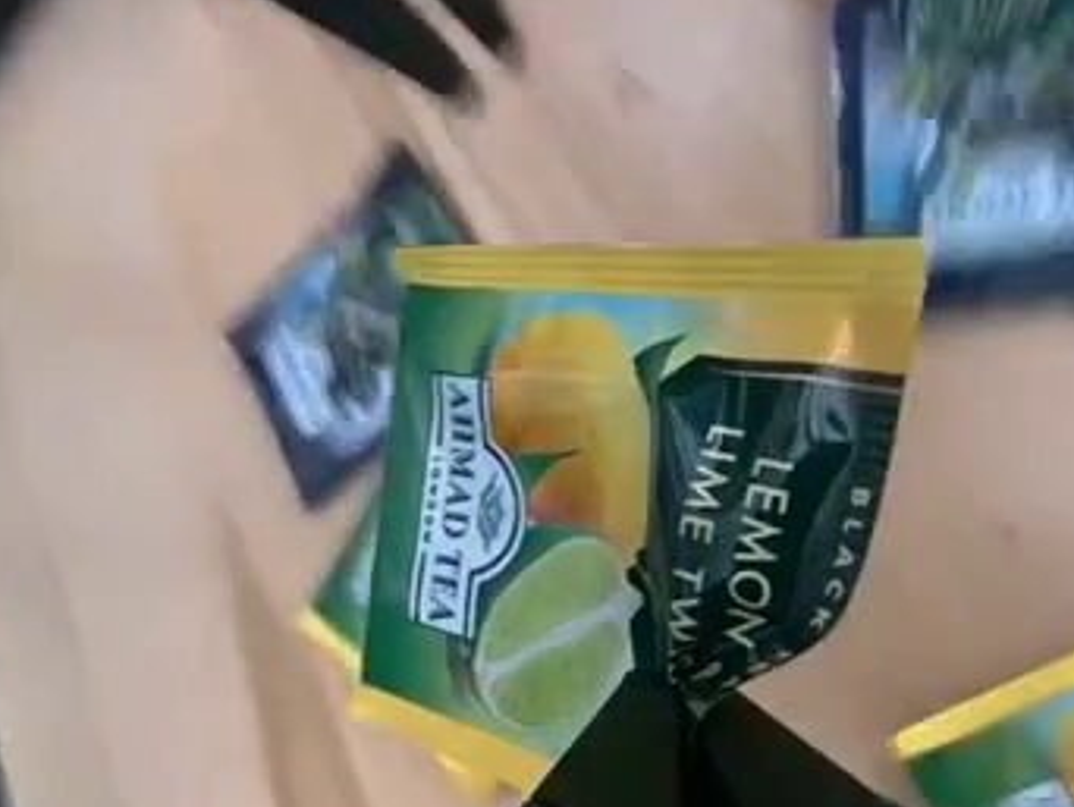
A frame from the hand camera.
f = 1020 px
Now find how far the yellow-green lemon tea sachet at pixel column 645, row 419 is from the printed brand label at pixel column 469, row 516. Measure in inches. About 1.1 inches, straight-line.
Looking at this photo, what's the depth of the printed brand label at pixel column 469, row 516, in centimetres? Roughly 12.5 centimetres.
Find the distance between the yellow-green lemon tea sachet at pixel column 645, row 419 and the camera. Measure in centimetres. Close to 11.2 centimetres.
